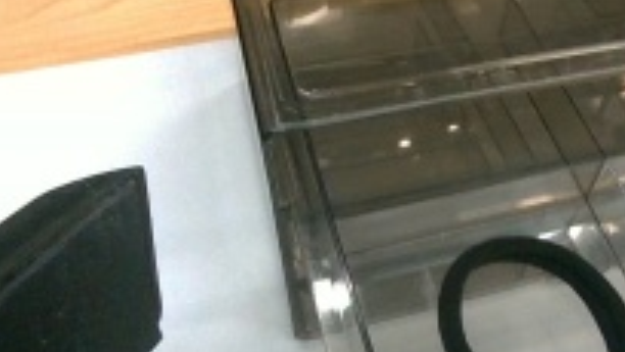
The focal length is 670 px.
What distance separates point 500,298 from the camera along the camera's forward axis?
0.236 m

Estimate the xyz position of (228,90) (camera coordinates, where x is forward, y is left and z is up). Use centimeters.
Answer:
(30.8, 3.6, 3.9)

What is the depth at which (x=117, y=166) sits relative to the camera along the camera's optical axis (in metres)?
0.285

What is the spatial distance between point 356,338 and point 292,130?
0.158 feet

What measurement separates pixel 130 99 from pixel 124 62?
0.024m

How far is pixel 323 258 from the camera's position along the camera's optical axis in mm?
148

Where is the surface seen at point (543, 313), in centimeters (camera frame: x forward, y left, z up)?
(23.1, -8.3, -5.0)

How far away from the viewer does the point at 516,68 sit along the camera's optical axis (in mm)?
158

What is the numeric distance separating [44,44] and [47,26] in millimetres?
15

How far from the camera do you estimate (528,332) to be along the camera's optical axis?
0.747 feet

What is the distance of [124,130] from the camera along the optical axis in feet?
0.971

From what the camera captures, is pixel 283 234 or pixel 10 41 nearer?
pixel 283 234

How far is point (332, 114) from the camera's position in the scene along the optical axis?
0.151 metres

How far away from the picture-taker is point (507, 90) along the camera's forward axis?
15.3 cm

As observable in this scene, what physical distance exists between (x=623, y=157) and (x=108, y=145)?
0.682 feet

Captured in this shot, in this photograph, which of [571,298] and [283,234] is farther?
[571,298]

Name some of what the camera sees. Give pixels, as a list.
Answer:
- black ring (543, 335)

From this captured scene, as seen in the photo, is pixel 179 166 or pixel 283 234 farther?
pixel 179 166
